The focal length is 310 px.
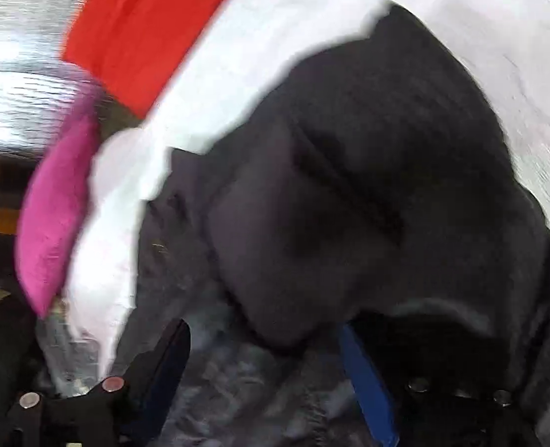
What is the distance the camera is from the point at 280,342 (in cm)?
15.0

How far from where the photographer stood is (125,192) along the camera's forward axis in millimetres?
437

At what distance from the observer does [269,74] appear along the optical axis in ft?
0.788

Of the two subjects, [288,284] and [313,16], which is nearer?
[288,284]

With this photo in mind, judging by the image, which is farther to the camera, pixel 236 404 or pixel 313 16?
pixel 313 16

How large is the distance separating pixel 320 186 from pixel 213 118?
20.5 cm

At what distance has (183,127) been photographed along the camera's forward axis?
0.353m

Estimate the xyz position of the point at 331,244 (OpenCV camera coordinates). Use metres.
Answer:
(0.024, 0.009, 0.132)

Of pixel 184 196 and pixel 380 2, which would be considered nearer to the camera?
pixel 380 2

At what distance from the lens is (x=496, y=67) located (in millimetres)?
106

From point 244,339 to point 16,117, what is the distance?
92.2 cm

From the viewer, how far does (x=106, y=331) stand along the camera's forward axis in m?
0.560

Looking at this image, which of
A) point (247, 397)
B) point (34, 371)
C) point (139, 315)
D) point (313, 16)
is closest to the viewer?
point (247, 397)

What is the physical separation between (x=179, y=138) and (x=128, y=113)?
0.434 metres

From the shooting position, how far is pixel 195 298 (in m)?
0.210

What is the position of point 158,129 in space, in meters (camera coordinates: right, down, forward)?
(-0.175, -0.146, 0.426)

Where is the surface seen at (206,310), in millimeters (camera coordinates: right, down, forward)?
(-46, 58, 196)

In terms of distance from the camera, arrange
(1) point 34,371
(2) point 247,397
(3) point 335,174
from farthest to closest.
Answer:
(1) point 34,371 > (2) point 247,397 > (3) point 335,174

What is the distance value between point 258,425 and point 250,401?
0.015 meters

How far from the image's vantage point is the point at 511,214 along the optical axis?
0.089 meters

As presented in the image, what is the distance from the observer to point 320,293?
0.135 m

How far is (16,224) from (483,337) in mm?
1024

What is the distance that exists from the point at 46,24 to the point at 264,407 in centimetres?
87.3
